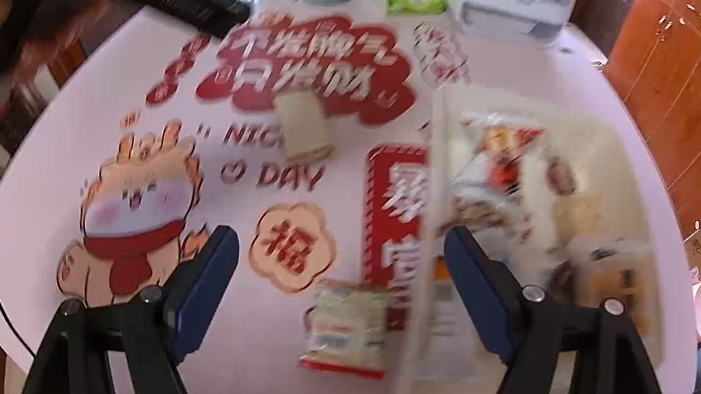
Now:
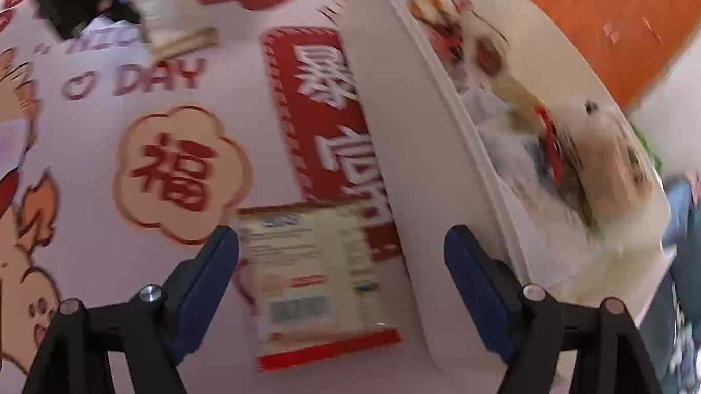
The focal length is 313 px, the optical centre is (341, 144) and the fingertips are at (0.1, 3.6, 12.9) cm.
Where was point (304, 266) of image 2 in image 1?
[343, 320]
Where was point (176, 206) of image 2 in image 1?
[284, 267]
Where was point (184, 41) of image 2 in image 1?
[308, 154]
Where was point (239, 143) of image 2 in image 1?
[333, 235]
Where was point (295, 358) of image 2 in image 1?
[319, 366]
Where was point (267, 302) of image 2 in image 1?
[316, 334]
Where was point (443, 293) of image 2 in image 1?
[417, 360]
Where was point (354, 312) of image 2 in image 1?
[360, 353]
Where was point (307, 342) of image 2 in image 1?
[328, 360]
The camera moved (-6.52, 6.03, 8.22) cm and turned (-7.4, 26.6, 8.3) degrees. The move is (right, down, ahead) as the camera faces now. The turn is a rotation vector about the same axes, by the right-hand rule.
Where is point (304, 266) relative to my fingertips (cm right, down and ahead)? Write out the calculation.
Same point in image 1: (343, 320)
Lens distortion: too large to triangulate
Estimated depth ≈ 13.1 cm
Right of the camera ≈ -1.6 cm
Down from the camera ≈ 5.4 cm
From the fingertips = (right, down, depth) - fingertips = (-1.6, 5.4, 13.1) - (0.1, 3.6, 12.9) = (-1.7, 1.8, 0.2) cm
Is that point where the fingertips would close? maybe
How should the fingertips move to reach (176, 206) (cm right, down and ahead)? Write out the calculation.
Same point in image 1: (284, 267)
Lens distortion: too large to triangulate
Estimated depth ≈ 14.1 cm
Right of the camera ≈ -8.4 cm
Down from the camera ≈ 3.2 cm
From the fingertips = (right, down, depth) - fingertips = (-8.4, 3.2, 14.1) - (0.1, 3.6, 12.9) = (-8.5, -0.4, 1.2) cm
Is that point where the fingertips would close? no
